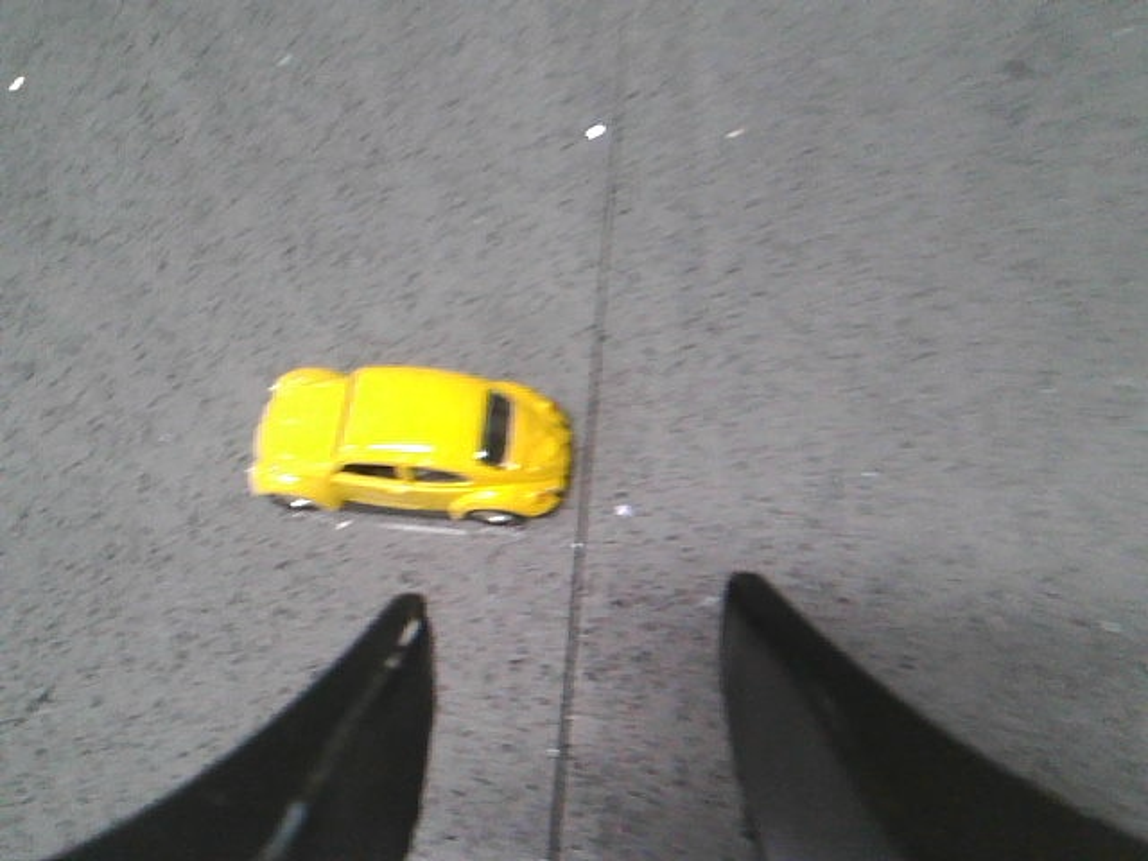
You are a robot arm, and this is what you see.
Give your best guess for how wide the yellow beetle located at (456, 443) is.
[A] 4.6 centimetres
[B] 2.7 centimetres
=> [A] 4.6 centimetres
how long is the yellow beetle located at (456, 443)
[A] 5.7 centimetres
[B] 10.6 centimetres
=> [B] 10.6 centimetres
